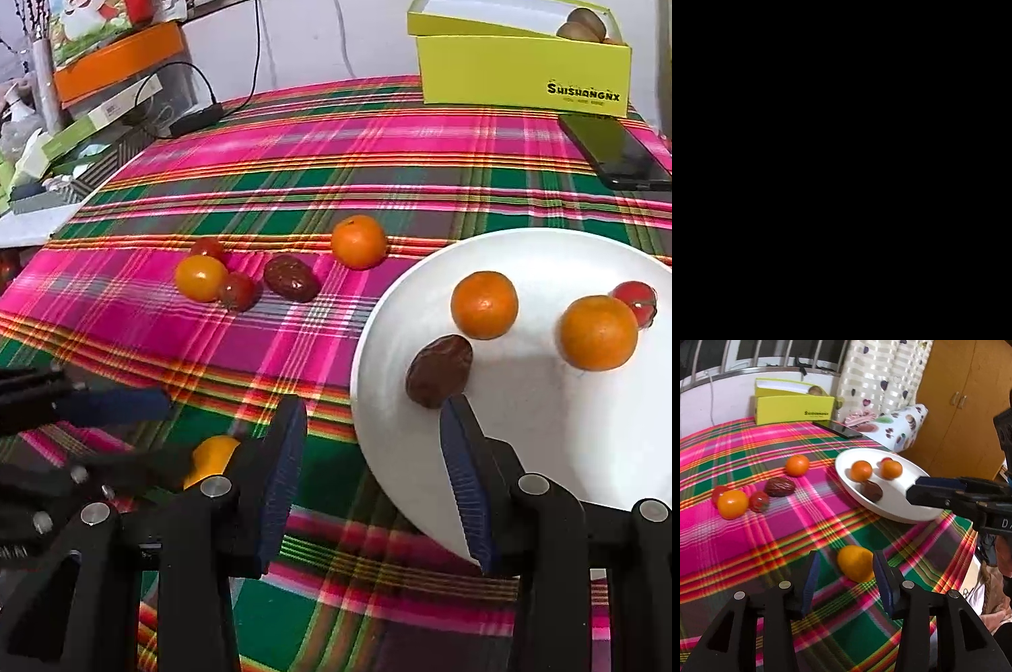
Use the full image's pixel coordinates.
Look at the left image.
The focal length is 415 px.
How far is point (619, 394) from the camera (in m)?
0.171
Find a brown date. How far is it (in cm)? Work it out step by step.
Position in the image: (438, 369)
Edge pixels: (415, 357), (465, 385)
Size in pixels = sqrt((465 - 415)^2 + (385 - 357)^2) = 57 px
Actual size ≈ 2.6 cm
Depth = focal length * actual size / size in pixels = 415 * 2.6 / 57 = 18.9 cm
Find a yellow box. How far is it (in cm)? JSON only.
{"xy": [520, 65], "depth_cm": 41.5}
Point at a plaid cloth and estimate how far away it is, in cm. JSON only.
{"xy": [305, 166], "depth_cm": 41.2}
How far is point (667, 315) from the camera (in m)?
0.186
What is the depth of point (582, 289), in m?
0.220
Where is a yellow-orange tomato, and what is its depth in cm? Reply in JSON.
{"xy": [201, 277], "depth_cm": 26.3}
